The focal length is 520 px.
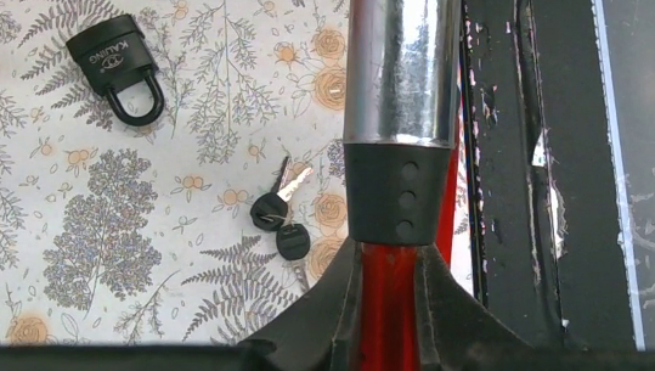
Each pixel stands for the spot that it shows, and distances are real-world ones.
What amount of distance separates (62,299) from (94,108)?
0.156 metres

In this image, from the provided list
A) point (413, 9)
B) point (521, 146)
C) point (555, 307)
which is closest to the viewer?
point (413, 9)

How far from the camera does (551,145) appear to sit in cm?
42.8

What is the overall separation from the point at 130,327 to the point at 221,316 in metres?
0.070

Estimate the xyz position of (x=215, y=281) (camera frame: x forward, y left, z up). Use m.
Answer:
(0.431, 0.087, -0.076)

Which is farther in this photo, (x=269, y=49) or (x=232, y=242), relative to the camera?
(x=269, y=49)

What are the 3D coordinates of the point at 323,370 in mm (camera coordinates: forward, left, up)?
(62, 0, -22)

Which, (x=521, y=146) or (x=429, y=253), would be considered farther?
(x=521, y=146)

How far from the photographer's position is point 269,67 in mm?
461

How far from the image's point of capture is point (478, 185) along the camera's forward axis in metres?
0.429

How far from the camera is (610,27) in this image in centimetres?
44.4

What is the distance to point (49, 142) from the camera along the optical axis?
0.461m

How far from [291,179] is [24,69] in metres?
0.245

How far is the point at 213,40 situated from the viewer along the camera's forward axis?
469 mm

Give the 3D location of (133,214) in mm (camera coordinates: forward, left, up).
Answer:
(446, 154, -23)

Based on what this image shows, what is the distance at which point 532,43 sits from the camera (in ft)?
1.466

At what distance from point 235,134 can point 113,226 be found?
0.121m

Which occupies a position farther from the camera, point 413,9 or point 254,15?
point 254,15

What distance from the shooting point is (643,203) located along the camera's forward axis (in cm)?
41.3

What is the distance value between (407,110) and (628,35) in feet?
1.446

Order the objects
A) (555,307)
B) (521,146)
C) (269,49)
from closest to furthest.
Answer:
1. (555,307)
2. (521,146)
3. (269,49)

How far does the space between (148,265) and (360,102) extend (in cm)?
36.9

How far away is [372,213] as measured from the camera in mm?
110
